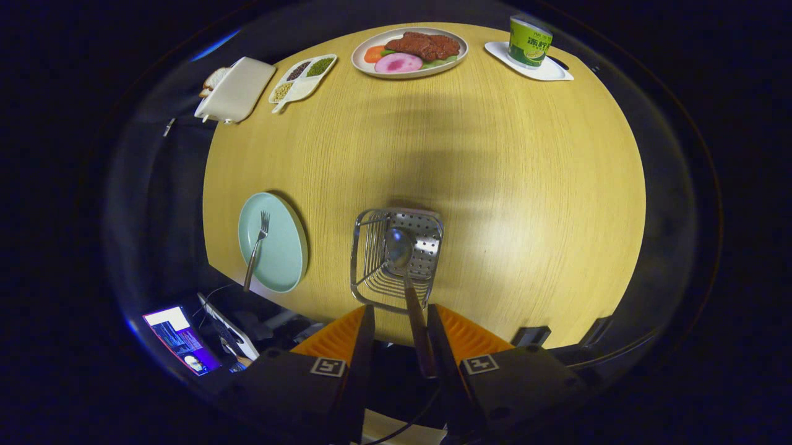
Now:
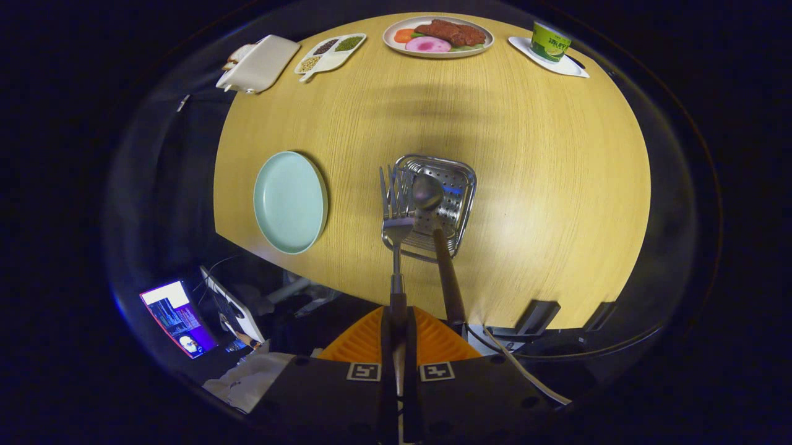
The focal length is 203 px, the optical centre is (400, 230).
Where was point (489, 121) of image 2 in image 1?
[464, 148]
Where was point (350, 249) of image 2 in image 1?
[334, 288]
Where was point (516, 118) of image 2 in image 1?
[494, 141]
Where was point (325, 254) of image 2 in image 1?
[311, 292]
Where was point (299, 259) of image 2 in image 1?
[287, 296]
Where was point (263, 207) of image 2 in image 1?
[248, 245]
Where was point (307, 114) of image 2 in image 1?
[281, 148]
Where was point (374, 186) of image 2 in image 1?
[350, 227]
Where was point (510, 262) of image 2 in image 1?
[495, 296]
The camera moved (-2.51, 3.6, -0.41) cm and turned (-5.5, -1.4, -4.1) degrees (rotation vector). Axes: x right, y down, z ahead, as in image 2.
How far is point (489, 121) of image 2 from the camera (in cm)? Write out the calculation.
Same point in image 1: (464, 148)
Lens distortion: too large to triangulate
Estimated depth ≈ 22.0 cm
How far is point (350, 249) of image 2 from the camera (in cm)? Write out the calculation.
Same point in image 1: (334, 288)
Lens distortion: too large to triangulate
Estimated depth ≈ 32.6 cm
